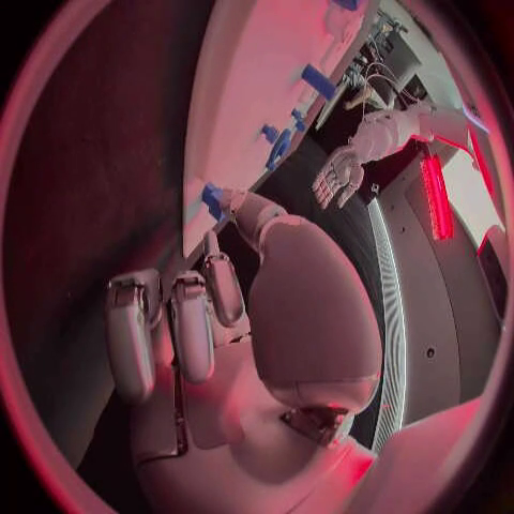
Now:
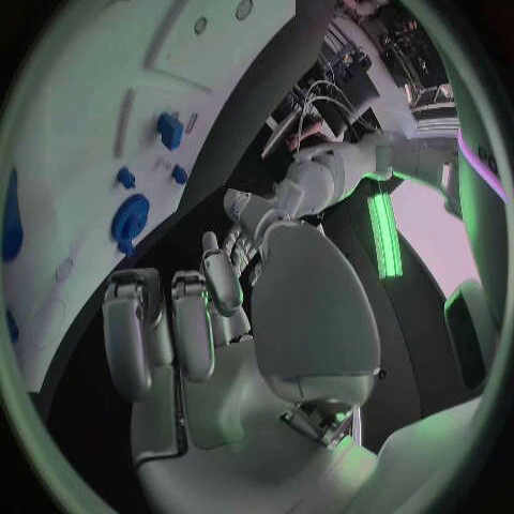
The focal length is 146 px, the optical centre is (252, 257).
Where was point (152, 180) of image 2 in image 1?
[292, 124]
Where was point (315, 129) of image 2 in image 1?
[365, 98]
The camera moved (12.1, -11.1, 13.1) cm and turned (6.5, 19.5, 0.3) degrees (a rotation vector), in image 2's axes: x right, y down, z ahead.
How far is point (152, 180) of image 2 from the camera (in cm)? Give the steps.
Match in image 1: (292, 124)
Lens distortion: too large to triangulate
Depth: about 15.3 cm
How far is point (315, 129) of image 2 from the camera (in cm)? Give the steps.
Match in image 1: (365, 98)
Lens distortion: too large to triangulate
Depth: about 129.1 cm
